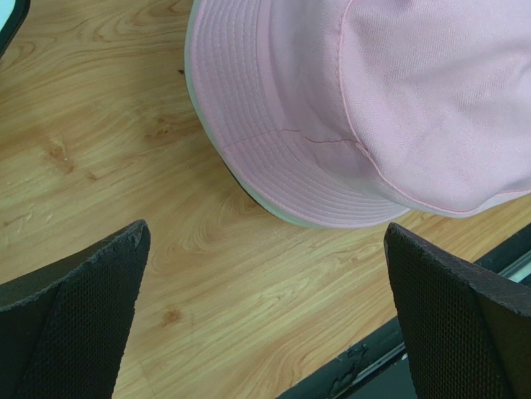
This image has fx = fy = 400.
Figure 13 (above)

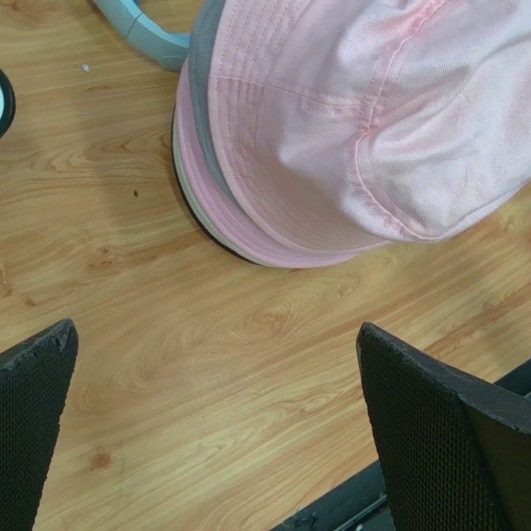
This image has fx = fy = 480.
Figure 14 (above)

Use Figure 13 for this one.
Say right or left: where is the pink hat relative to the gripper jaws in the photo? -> Right
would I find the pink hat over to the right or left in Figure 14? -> Right
